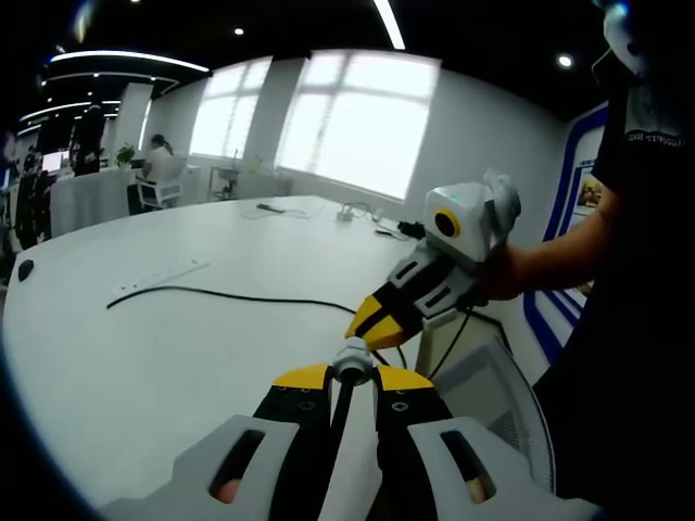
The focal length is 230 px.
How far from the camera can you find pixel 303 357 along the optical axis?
1.228 feet

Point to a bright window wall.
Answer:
(358, 130)

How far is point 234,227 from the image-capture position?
0.857 meters

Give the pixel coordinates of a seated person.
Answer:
(164, 163)

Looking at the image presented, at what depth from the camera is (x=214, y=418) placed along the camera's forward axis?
21.0 cm

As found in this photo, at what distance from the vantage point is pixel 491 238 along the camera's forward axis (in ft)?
0.538

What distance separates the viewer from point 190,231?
69.5 cm

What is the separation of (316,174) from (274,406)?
2.839 meters

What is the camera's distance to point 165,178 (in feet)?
6.627

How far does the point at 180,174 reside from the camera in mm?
2264

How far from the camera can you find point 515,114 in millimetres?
1566

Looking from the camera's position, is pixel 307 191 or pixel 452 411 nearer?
pixel 452 411

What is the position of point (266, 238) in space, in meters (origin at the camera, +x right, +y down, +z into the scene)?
(-0.328, -0.095, 0.841)

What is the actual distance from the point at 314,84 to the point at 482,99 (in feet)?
6.809

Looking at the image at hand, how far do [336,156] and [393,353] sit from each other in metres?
2.517

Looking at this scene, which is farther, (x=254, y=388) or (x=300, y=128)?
(x=300, y=128)

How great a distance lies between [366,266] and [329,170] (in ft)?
6.791

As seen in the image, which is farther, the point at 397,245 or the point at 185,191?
the point at 185,191

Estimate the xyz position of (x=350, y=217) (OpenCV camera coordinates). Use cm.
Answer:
(-1.0, -30.6, 153.9)
